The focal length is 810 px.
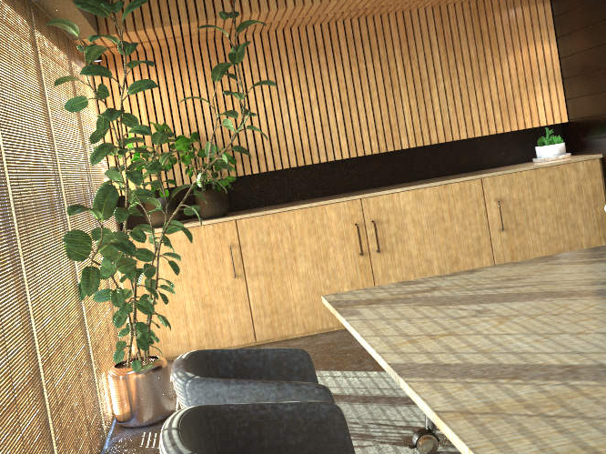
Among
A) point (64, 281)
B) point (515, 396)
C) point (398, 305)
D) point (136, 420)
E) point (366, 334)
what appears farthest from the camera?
point (136, 420)

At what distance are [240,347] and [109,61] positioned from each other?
3.17 metres

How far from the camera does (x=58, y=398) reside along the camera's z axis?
4275 mm

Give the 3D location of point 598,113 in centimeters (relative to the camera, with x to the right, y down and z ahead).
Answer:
(292, -113, 806)

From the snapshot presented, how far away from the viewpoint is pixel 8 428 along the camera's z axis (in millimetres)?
3289

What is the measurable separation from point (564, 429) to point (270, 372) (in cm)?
189

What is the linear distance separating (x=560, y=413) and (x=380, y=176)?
259 inches

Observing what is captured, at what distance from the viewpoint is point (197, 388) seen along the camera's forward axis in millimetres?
3193

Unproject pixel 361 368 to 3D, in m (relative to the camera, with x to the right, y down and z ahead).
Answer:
(0.46, 1.11, 6.47)

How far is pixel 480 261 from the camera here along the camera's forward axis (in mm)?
8071

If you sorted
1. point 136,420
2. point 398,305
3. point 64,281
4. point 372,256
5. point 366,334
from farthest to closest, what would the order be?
point 372,256 → point 136,420 → point 64,281 → point 398,305 → point 366,334

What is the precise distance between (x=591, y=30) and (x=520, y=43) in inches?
35.4

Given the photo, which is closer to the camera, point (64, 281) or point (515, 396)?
point (515, 396)

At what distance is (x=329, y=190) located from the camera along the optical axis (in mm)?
8658

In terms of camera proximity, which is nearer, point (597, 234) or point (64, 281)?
point (64, 281)

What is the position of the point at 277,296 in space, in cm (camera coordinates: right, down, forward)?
(-25, 67, 785)

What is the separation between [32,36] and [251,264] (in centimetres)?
334

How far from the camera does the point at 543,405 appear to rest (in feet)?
7.55

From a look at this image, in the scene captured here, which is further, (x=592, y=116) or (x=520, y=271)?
(x=592, y=116)

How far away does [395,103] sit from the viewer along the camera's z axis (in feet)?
27.9

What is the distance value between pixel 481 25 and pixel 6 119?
19.1ft

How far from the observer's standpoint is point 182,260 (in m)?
7.72

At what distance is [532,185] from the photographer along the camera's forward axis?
8090 mm
